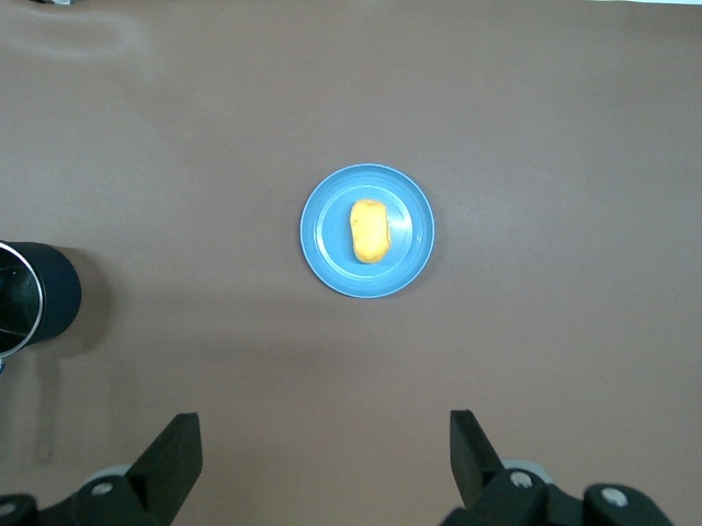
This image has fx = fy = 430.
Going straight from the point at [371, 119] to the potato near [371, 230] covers 0.176m.
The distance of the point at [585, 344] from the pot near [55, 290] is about 0.787m.
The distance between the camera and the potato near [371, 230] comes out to 0.594m.
